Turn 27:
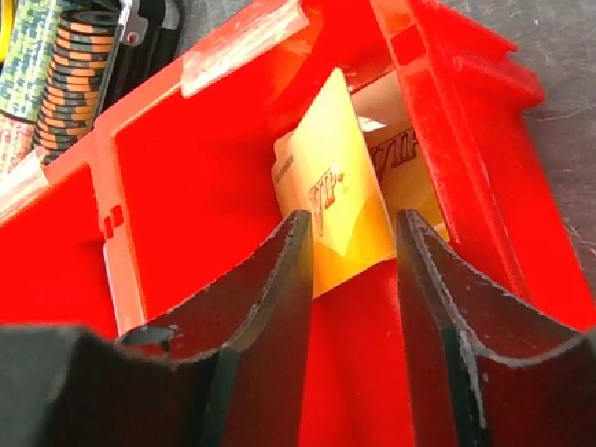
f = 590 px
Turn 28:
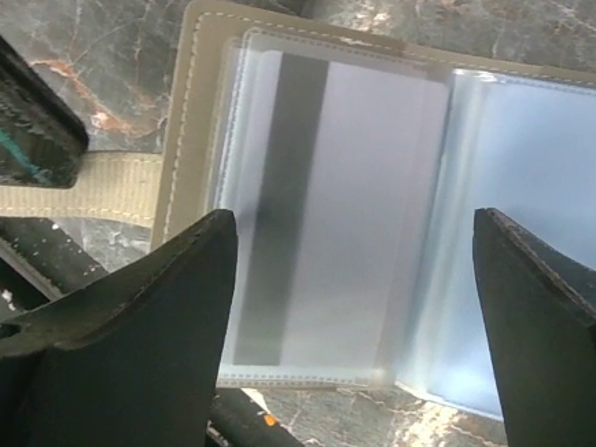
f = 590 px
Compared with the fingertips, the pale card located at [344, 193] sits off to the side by 0.3 centimetres left.
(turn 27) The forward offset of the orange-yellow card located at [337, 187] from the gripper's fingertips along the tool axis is 1.9 centimetres.
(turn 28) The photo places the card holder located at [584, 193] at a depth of 15.9 centimetres.
